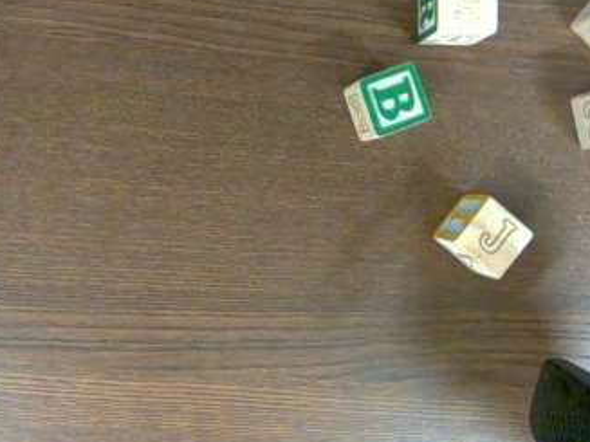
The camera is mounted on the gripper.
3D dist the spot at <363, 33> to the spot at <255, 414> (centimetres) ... 21
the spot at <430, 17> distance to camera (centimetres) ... 30
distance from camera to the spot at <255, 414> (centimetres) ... 32
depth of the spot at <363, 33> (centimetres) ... 31
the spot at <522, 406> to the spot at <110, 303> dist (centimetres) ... 23
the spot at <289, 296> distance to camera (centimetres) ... 32
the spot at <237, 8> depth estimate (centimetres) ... 30
